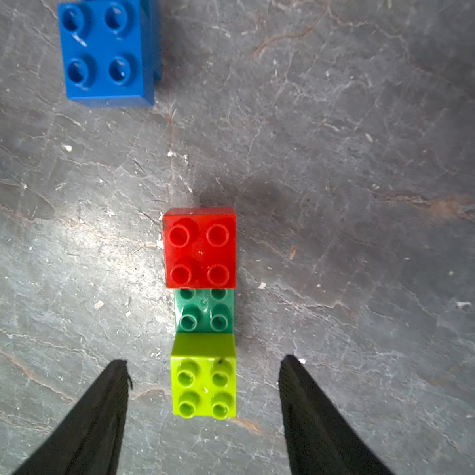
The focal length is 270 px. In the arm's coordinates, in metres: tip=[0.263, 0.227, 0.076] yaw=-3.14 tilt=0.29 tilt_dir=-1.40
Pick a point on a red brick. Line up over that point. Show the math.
Red brick: pixel (199, 246)
Spot straight below the gripper: (206, 317)
Offset right in the picture ≈ -0.003 m
Offset up in the picture ≈ 0.041 m
Picture right, in the arm's axes = (cos(yaw), sin(yaw)) = (cos(-3.14), sin(-3.14)) = (-1.000, -0.002)
Picture up, in the arm's axes = (-sin(yaw), cos(yaw)) = (0.002, -1.000)
Move = offset right × picture right + offset up × picture up = -0.003 × (-1.000, -0.002) + 0.041 × (0.002, -1.000) = (0.003, -0.041) m
Target = tip + move = (0.263, 0.227) + (0.003, -0.041) = (0.266, 0.186) m
Distance to move = √(0.003² + (-0.041)²) = 0.041 m
Lined up before moving (within 0.02 m)? 0.041 ≥ 0.02, so no
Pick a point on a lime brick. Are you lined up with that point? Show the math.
Lime brick: pixel (203, 377)
Spot straight below the gripper: (206, 317)
Offset right in the picture ≈ -0.001 m
Offset up in the picture ≈ -0.020 m
Picture right, in the arm's axes = (cos(yaw), sin(yaw)) = (cos(-3.14), sin(-3.14)) = (-1.000, -0.002)
Picture up, in the arm's axes = (-sin(yaw), cos(yaw)) = (0.002, -1.000)
Move = offset right × picture right + offset up × picture up = -0.001 × (-1.000, -0.002) + (-0.020) × (0.002, -1.000) = (0.001, 0.020) m
Target = tip + move = (0.263, 0.227) + (0.001, 0.020) = (0.264, 0.247) m
Distance to move = √(0.001² + 0.020²) = 0.02002 m
Lined up (within 0.02 m)? 0.02002 ≥ 0.02, so no
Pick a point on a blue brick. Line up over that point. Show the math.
Blue brick: pixel (110, 54)
Spot straight below the gripper: (206, 317)
Offset right in the picture ≈ -0.037 m
Offset up in the picture ≈ 0.110 m
Picture right, in the arm's axes = (cos(yaw), sin(yaw)) = (cos(-3.14), sin(-3.14)) = (-1.000, -0.002)
Picture up, in the arm's axes = (-sin(yaw), cos(yaw)) = (0.002, -1.000)
Move = offset right × picture right + offset up × picture up = -0.037 × (-1.000, -0.002) + 0.110 × (0.002, -1.000) = (0.037, -0.110) m
Target = tip + move = (0.263, 0.227) + (0.037, -0.110) = (0.300, 0.117) m
Distance to move = √(0.037² + (-0.110)²) = 0.116 m
Lined up before moving (within 0.02 m)? 0.116 ≥ 0.02, so no
